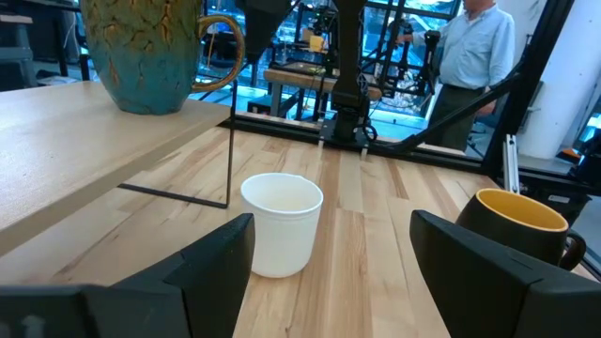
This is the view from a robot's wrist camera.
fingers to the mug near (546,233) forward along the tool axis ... 6.3 in
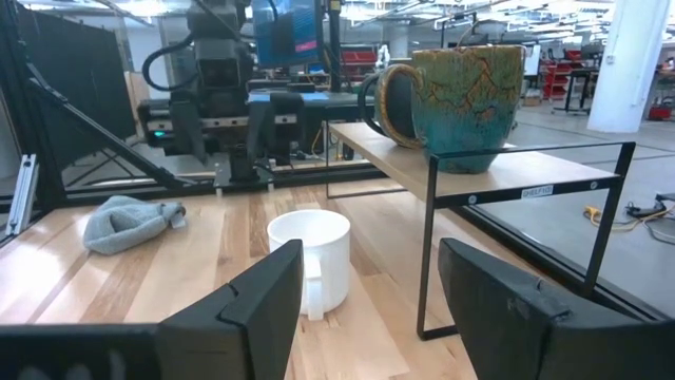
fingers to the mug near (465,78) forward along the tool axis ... 8.2 in
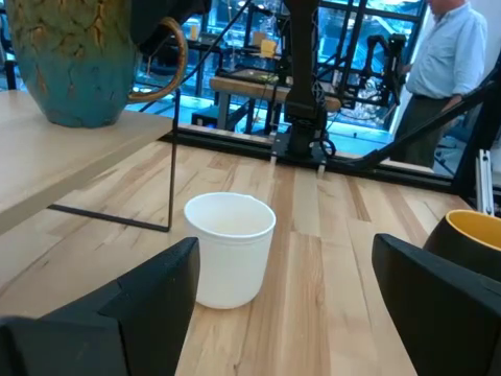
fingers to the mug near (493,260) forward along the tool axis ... 6.5 in
